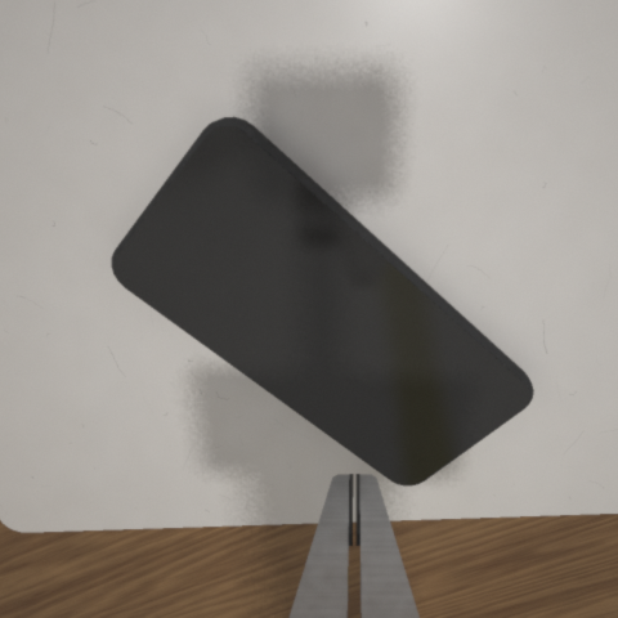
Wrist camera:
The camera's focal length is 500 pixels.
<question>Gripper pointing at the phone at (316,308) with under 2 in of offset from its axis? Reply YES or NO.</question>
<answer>YES</answer>
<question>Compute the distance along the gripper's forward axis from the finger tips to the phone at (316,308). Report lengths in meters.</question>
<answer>0.064 m</answer>
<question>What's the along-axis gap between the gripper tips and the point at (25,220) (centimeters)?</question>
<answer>7.5 cm</answer>
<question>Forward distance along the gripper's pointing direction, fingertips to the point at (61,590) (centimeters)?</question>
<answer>8.0 cm</answer>
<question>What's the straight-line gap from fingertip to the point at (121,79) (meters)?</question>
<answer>0.140 m</answer>
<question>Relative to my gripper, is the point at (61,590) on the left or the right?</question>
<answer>left</answer>
